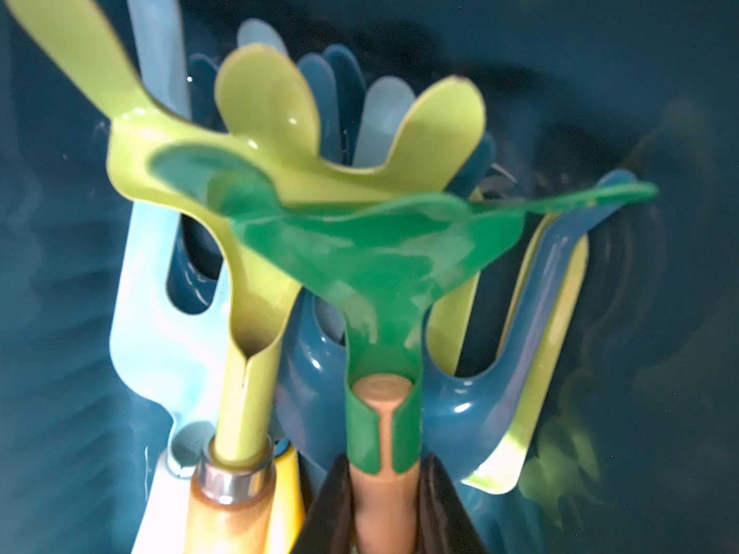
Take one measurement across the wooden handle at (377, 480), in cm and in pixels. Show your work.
Real size ~ 1.5 cm
Endpoints: (351, 480), (418, 480)
Size in pixels = 418 - 351 = 67 px
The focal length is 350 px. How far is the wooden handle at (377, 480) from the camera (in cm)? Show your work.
Distance from the camera = focal length * real size / size in pixels = 350 * 1.5 / 67 = 7.8 cm
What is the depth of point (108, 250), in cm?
11.2
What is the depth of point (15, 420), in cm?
10.9
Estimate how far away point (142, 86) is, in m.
0.063
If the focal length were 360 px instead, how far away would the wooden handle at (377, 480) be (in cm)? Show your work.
Distance from the camera = focal length * real size / size in pixels = 360 * 1.5 / 67 = 8.1 cm
